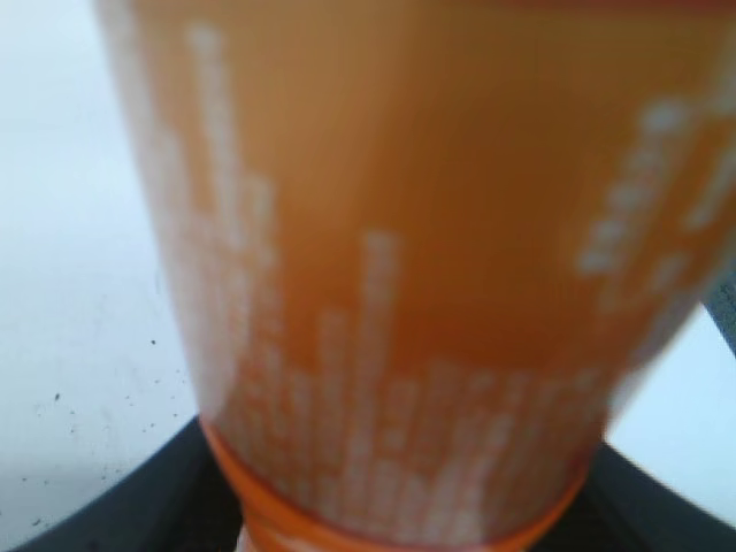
Q1. From the camera, how far is the spot at pixel (x=12, y=227) in millimeters? Leave out the unit.
A1. 218

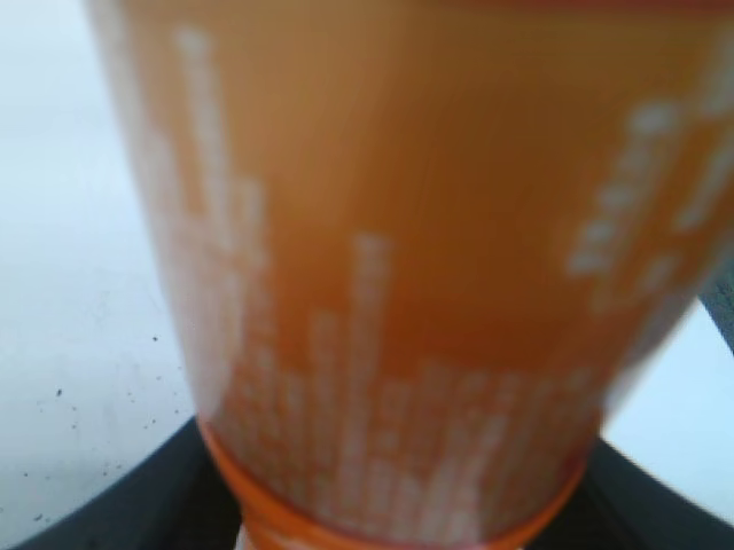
Q2. From the camera, how far is the spot at pixel (x=80, y=251) in millimeters? Leave out the unit.
A2. 211

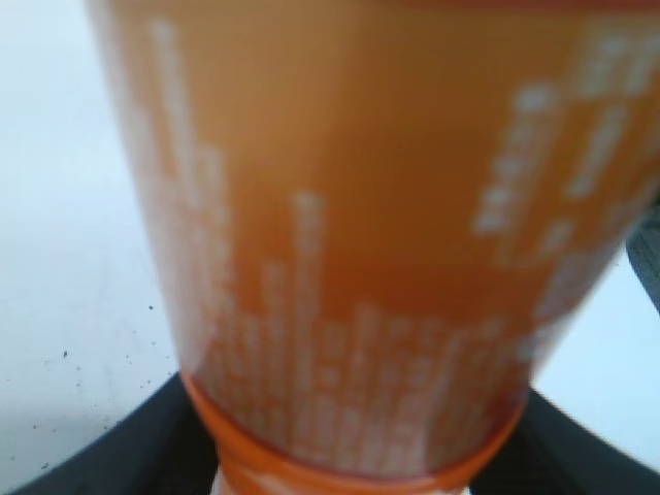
Q3. From the camera, how far is the spot at pixel (x=15, y=427) in millimeters? Leave out the unit.
A3. 156

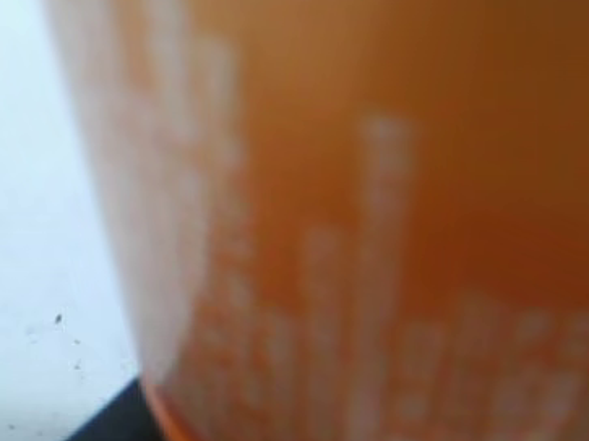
Q4. From the camera, how far is the spot at pixel (x=26, y=386) in millimeters? Leave out the unit.
A4. 179

